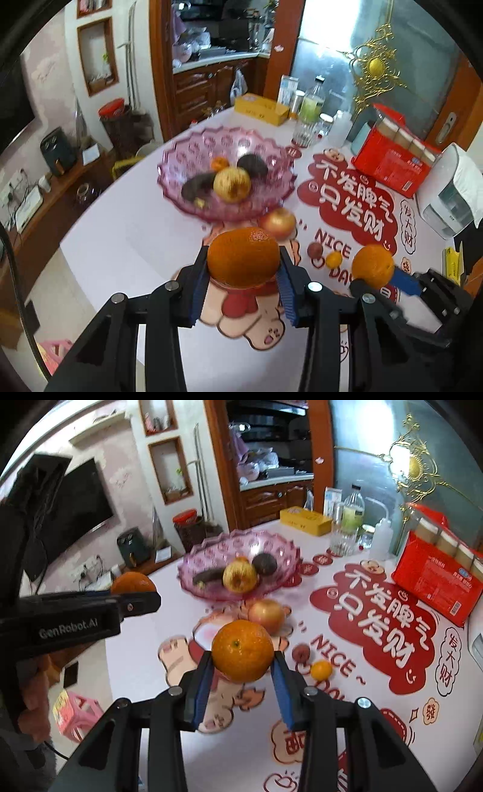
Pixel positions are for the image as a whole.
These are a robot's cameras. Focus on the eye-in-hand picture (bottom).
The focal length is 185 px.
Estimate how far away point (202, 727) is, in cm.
23.2
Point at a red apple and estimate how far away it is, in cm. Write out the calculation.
Position in the image: (266, 616)
Opposite edges: (253, 604), (283, 624)
Size in the image = √((283 − 253)² + (624 − 604)²) = 36 px
Actual size ≈ 6.1 cm
Distance = focal length × actual size / size in the image = 185 × 6.1 / 36 = 31.3 cm
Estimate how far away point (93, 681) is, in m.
1.078
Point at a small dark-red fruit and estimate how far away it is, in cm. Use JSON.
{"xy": [301, 652], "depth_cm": 27.1}
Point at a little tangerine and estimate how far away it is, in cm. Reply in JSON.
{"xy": [321, 670], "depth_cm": 24.7}
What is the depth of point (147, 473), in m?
1.062
